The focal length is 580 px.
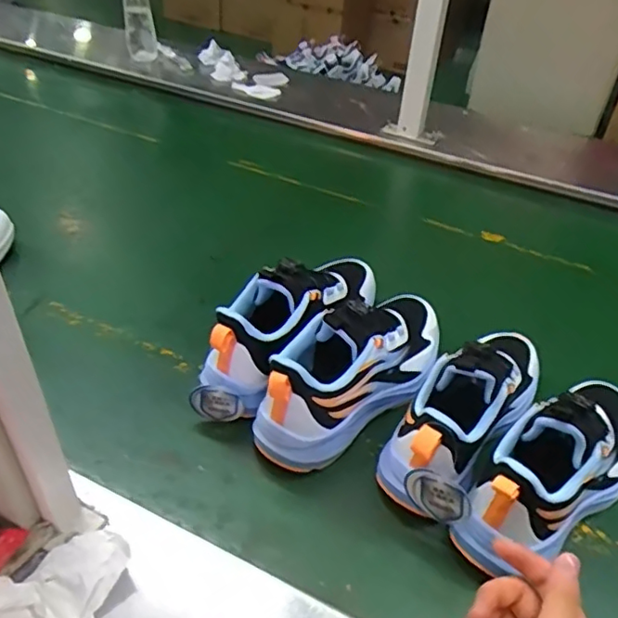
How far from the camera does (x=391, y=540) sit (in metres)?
0.483

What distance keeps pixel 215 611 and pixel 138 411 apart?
24.2 cm

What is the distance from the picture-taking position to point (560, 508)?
16.59 inches

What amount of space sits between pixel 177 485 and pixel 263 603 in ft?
0.494

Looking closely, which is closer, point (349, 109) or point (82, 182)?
point (349, 109)

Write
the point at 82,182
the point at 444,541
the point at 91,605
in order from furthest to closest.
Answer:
the point at 82,182 → the point at 444,541 → the point at 91,605

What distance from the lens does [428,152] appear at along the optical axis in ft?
3.465

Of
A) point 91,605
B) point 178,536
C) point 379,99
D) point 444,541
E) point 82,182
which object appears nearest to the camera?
point 91,605

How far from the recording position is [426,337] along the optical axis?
61.7cm

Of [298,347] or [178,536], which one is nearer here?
[178,536]

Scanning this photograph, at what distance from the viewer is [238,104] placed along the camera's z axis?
1.110 metres

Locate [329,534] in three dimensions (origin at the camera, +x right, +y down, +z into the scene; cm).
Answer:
(1.8, 18.9, 48.2)

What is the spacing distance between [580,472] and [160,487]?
1.151ft

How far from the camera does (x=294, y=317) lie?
0.552 metres

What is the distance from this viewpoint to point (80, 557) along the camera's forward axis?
40.9 centimetres

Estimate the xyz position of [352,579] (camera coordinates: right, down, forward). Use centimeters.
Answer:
(3.4, 21.4, 45.5)

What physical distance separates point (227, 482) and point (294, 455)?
66 millimetres

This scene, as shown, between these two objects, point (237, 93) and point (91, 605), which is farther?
point (237, 93)

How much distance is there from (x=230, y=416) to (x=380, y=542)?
0.182 meters

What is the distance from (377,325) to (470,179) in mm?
598

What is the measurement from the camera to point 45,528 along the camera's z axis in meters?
0.428

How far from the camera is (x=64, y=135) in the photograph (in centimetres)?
108.4

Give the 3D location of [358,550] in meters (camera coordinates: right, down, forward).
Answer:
(0.041, 0.199, 0.473)
